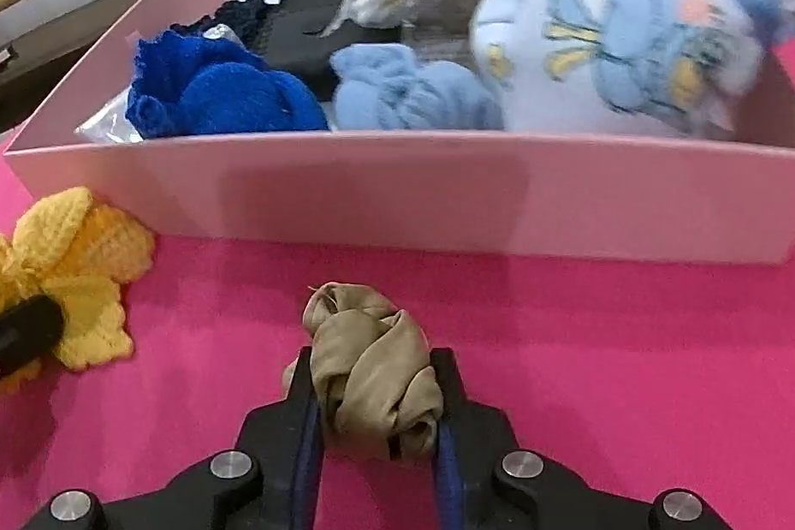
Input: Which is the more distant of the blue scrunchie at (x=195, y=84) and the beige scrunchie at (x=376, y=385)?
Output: The blue scrunchie is deeper.
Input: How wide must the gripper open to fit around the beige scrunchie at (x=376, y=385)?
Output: Best guess: 2.4 cm.
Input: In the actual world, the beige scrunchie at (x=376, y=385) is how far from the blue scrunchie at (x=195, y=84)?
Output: My estimate is 12.4 cm.
